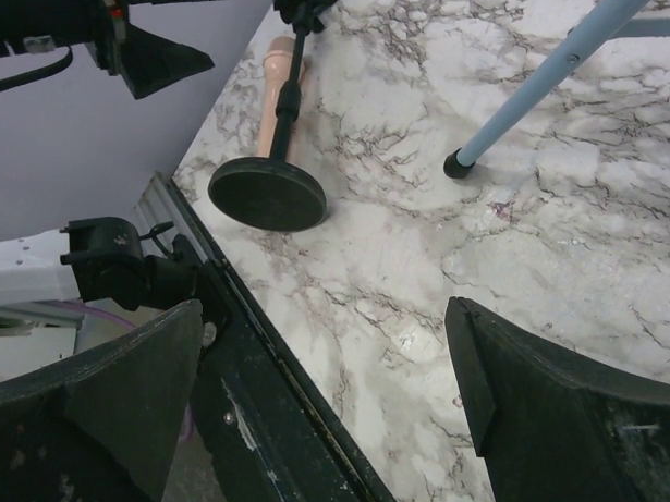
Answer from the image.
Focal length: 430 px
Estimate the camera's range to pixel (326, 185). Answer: 442 mm
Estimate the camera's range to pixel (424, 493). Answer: 285 mm
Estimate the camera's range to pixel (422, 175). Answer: 364 mm
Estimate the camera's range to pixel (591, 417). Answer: 65 mm
